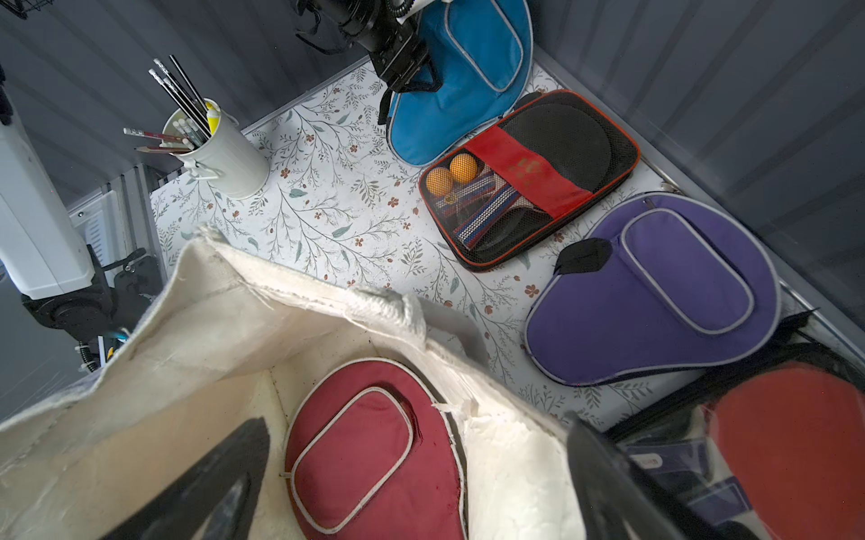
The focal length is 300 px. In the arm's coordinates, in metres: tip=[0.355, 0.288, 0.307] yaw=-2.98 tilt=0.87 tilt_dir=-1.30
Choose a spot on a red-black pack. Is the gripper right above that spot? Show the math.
Red-black pack: pixel (503, 192)
Going straight down, the gripper lands at: (451, 413)
Error right in the image: about 0.077 m
Error up in the image: about 0.256 m
Image right, in the arm's axes = (cos(yaw), sin(yaw)) = (cos(-2.98), sin(-2.98)) = (-0.987, -0.161)
Image up, in the arm's axes = (-sin(yaw), cos(yaw)) = (0.161, -0.987)
Move = error right * image right + error up * image up = 0.077 * (-0.987, -0.161) + 0.256 * (0.161, -0.987) = (-0.035, -0.265) m
New position = tip + move = (0.355, 0.288) + (-0.035, -0.265) = (0.320, 0.023) m
Length of the move = sqrt((-0.035)^2 + (-0.265)^2) = 0.267 m
Lined up (within 0.02 m)? 0.267 >= 0.02, so no
